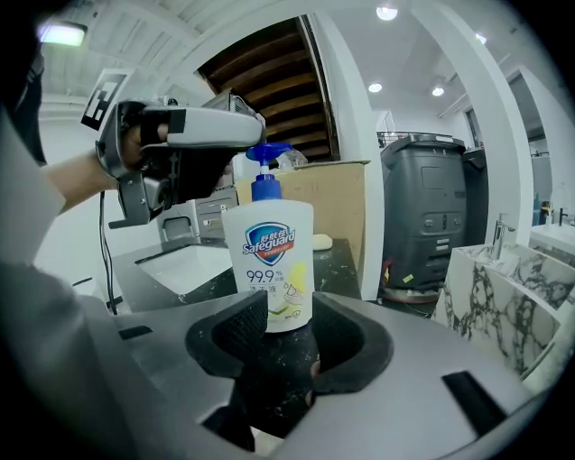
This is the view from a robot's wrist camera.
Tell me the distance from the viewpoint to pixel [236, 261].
5.0 inches.
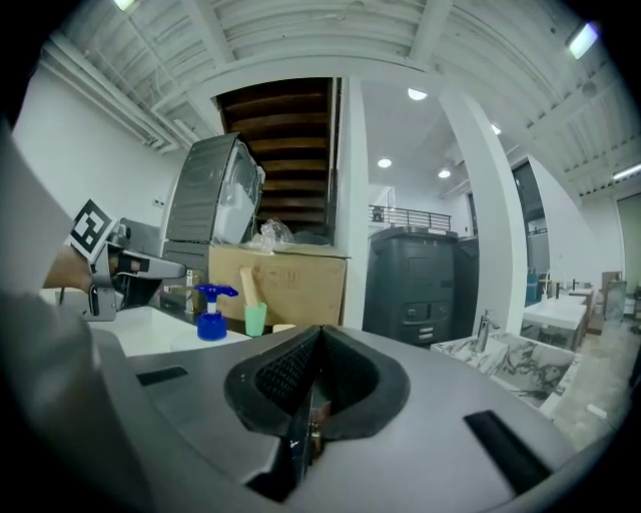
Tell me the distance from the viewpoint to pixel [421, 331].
28.8 inches.
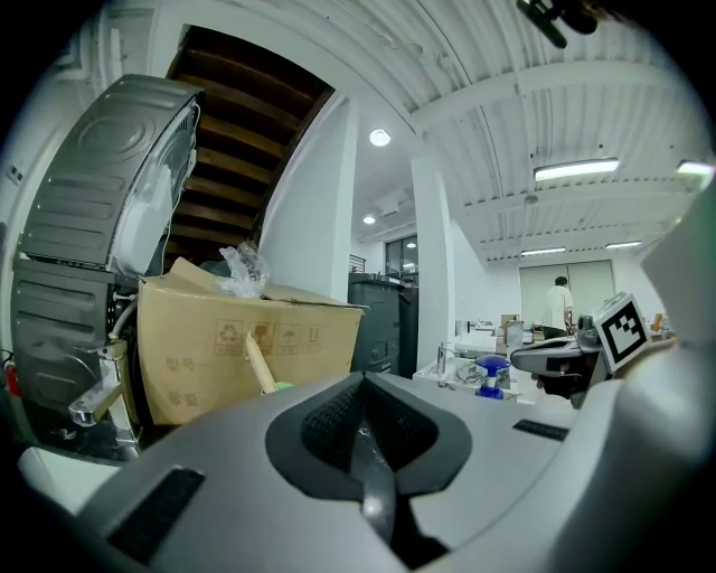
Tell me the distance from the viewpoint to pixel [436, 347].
45.8 inches.
